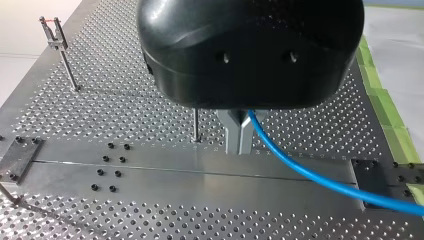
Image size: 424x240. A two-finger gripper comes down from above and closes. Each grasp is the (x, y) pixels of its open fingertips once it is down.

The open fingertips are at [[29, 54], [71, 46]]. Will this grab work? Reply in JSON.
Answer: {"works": false, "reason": "misses"}

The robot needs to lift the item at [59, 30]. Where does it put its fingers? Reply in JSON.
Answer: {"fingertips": [[40, 39], [69, 33]]}

